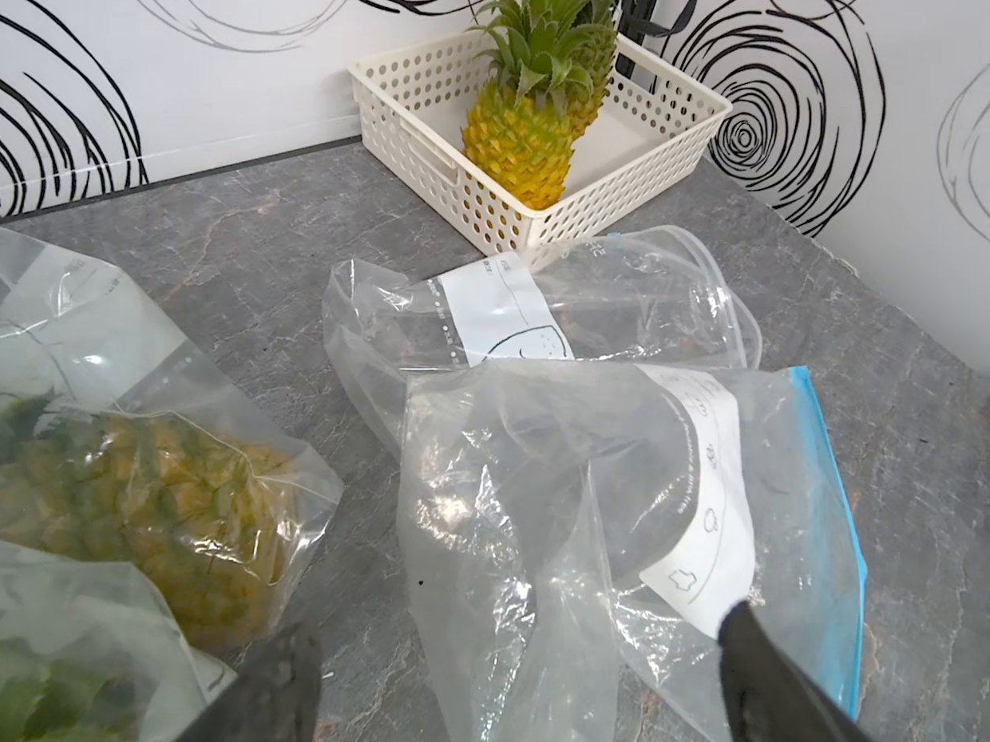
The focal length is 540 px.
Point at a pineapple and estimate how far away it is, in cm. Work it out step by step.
Pixel: (517, 136)
Edges: (490, 57), (594, 80)
Size in the image = sqrt((594 - 490)^2 + (80 - 57)^2) = 107 px
Physical size ≈ 8.3 cm
Distance = focal length * physical size / size in the image = 540 * 8.3 / 107 = 41.9 cm
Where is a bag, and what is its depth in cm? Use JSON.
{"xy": [469, 312], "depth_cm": 38.2}
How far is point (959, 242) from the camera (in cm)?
55.7
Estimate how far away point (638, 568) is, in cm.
22.8
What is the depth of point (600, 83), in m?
0.43
